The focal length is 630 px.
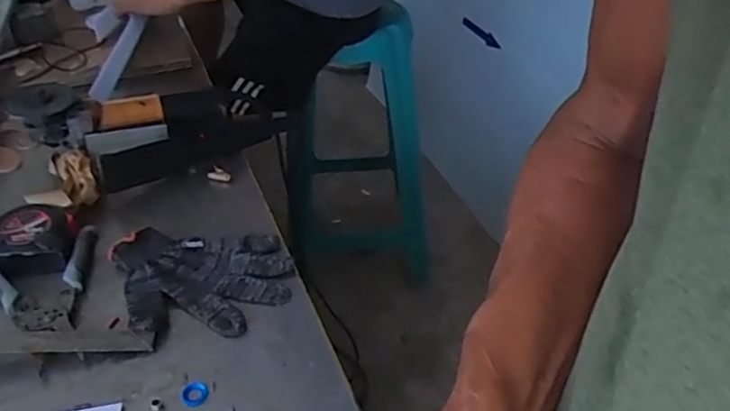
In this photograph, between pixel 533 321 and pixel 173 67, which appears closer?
pixel 533 321

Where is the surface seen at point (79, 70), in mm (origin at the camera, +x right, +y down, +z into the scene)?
(-461, -218, 1016)

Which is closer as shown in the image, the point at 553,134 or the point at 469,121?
the point at 553,134

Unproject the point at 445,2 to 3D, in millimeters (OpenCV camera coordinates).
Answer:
(198, -500, 1547)

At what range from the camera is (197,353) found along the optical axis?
1.955 feet

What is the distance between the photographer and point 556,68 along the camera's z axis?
1938mm

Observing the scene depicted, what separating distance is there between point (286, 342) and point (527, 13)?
57.08 inches

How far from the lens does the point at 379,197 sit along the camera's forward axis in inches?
79.76

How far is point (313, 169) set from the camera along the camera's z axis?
5.980 ft

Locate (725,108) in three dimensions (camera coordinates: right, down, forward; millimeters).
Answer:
(106, -29, 186)

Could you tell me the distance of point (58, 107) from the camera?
2.594ft

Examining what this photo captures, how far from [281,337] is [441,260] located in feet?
4.074

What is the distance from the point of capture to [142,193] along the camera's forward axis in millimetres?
790

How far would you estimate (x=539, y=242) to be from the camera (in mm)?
331

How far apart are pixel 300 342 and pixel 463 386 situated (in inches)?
13.69

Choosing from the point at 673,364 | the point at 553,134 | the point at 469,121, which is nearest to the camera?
the point at 673,364

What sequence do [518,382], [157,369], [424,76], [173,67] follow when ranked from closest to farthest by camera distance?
[518,382] → [157,369] → [173,67] → [424,76]

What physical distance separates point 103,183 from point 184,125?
5.52 inches

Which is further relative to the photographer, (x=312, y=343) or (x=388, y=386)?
(x=388, y=386)

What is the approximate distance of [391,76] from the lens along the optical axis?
1519 mm

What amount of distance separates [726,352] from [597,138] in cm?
19.4

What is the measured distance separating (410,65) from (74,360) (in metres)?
1.155

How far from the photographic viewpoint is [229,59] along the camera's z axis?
1.165m
